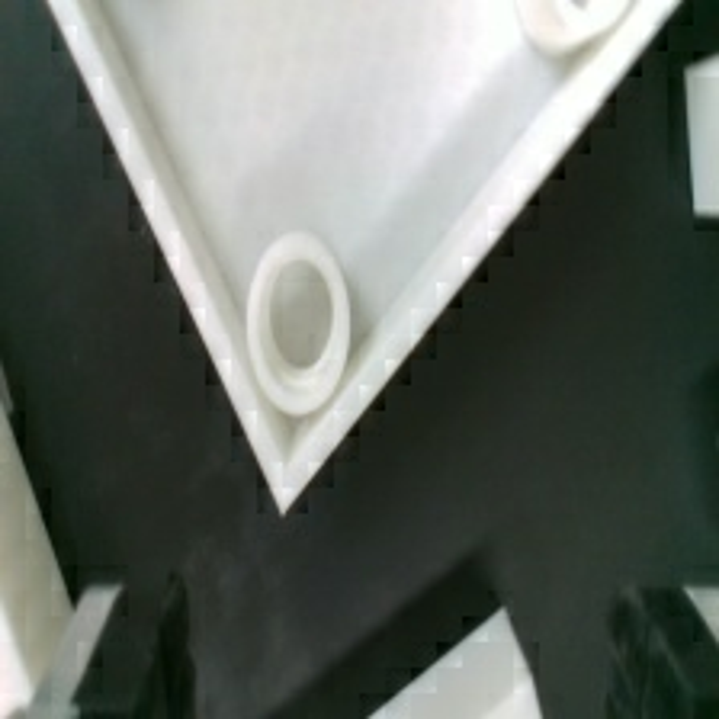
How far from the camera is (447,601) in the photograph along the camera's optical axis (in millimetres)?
204

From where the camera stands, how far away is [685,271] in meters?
0.199

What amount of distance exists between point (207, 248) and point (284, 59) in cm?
4.5

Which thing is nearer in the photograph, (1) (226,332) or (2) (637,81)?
(1) (226,332)

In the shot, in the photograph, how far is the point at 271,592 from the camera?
19.7cm

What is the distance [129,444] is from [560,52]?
170 millimetres

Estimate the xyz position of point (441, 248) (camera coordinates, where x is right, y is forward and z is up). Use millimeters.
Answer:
(27, 178, 21)

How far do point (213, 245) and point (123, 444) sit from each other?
0.055m

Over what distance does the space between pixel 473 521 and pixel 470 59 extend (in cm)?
9.9

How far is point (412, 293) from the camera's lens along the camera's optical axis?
173mm

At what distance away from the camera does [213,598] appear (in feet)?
0.642

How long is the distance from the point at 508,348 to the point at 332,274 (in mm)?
77

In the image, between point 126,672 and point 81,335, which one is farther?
point 81,335

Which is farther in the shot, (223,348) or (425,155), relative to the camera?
(425,155)

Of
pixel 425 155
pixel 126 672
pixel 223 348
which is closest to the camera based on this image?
pixel 126 672

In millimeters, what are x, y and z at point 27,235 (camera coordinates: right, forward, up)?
(-117, 177, 23)

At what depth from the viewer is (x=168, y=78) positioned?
0.171 m

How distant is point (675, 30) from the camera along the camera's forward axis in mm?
188

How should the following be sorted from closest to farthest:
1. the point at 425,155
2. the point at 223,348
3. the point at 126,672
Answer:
the point at 126,672
the point at 223,348
the point at 425,155

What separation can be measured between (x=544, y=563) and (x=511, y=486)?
24 mm

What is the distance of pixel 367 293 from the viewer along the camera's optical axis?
0.600 ft

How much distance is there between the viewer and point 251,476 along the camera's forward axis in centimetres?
19.2

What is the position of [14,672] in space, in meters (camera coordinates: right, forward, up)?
(-0.114, 0.164, -0.058)
